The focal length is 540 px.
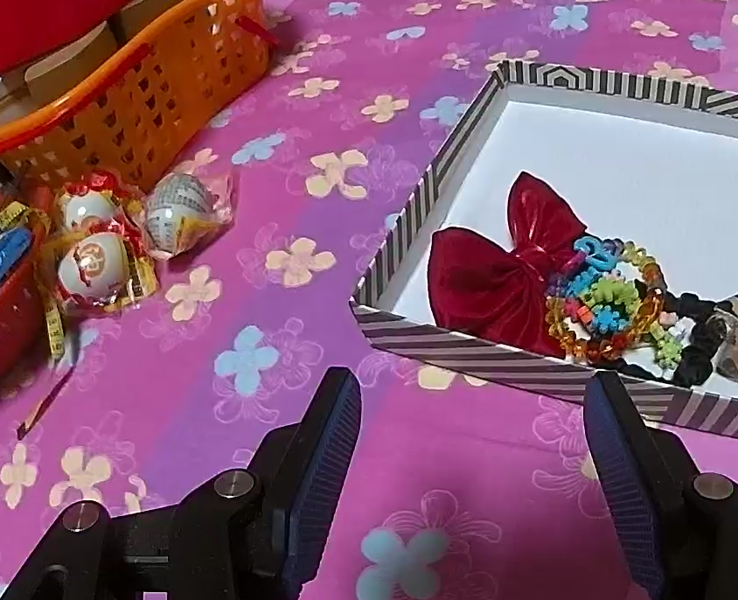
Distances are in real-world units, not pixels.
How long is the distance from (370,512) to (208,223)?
21.1 cm

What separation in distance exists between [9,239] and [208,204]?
140 mm

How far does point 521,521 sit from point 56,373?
295 millimetres

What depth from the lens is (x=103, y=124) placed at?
34.7cm

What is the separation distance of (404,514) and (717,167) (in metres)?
0.28

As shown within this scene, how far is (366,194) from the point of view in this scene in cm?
34.3

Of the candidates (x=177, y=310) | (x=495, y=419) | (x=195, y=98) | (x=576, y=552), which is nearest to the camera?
(x=576, y=552)

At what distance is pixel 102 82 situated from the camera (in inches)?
12.47

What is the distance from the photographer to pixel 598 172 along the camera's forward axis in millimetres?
303

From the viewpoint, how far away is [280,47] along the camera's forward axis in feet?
1.73

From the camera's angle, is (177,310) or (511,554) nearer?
(511,554)

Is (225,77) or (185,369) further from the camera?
(225,77)

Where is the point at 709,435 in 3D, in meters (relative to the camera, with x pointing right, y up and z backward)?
(0.143, -0.062, -0.193)

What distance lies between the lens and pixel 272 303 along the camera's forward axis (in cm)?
30.6

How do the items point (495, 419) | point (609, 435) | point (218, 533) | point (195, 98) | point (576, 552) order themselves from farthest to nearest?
point (195, 98)
point (495, 419)
point (576, 552)
point (609, 435)
point (218, 533)

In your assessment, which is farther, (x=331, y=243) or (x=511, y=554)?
(x=331, y=243)

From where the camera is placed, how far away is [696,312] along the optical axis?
0.22 m

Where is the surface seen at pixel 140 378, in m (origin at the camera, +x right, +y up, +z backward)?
(-0.135, -0.047, -0.295)

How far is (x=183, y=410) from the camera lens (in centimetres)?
27.4

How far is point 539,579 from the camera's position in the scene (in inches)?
7.16

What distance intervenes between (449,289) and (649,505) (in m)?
0.17

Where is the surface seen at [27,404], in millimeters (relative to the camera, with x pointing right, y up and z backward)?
(-231, -73, -304)

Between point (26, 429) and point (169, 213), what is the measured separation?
170mm
